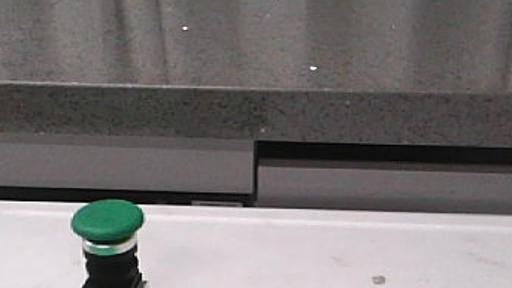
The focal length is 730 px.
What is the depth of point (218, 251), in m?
0.503
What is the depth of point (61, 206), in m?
0.567
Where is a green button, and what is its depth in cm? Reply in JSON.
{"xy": [105, 221], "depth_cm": 38.5}
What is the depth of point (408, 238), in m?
0.516
